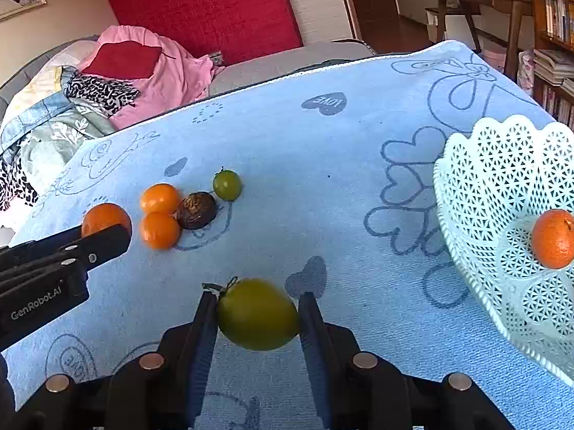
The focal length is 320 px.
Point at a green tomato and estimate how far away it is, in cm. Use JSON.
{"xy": [226, 181], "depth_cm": 30.7}
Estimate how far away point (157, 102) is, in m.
1.419
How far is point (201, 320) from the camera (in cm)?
10.2
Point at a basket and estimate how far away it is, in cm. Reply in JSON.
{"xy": [495, 179], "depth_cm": 18.6}
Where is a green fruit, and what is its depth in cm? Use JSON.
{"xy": [257, 316], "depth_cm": 10.9}
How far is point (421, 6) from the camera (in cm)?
300.5
